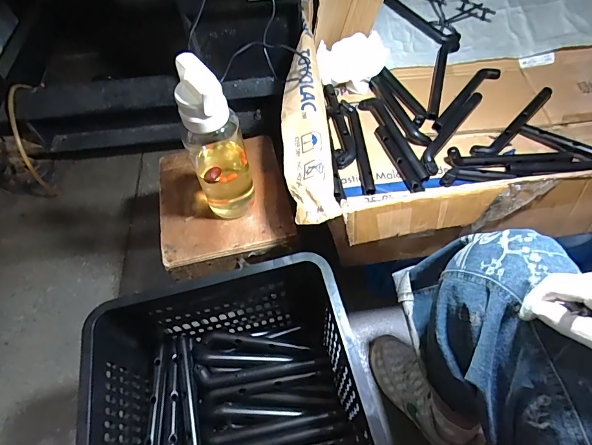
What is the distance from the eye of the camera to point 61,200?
41.08 inches

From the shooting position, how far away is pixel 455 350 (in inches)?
17.51

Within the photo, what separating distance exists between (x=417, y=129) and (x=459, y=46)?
0.895ft

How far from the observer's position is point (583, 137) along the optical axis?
77.4 cm

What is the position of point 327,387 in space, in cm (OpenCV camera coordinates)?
(5.6, 29.7, 66.7)

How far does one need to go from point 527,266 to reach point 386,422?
50.0 cm

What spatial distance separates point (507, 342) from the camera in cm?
38.6

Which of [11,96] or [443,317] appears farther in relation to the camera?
[11,96]

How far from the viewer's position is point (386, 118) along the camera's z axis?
0.793 metres

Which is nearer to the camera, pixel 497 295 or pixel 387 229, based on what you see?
pixel 497 295

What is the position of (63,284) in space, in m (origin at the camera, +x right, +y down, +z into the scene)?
(-0.564, 0.151, 0.898)

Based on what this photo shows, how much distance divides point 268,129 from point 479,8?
22.76 inches

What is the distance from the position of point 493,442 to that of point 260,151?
1.995 feet

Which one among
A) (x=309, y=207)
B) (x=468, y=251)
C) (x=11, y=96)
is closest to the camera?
(x=468, y=251)

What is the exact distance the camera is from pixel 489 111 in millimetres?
794

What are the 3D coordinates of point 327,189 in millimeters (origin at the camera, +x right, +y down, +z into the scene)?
(48, -49, 562)

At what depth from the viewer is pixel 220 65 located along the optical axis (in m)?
0.905

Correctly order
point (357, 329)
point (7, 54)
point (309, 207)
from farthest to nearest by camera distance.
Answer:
point (7, 54) > point (357, 329) > point (309, 207)

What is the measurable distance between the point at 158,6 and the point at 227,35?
1.001 metres

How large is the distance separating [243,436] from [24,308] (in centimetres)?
62.7

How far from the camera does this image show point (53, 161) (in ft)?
3.453

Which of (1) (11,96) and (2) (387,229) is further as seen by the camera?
(1) (11,96)

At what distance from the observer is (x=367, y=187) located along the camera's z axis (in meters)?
0.704
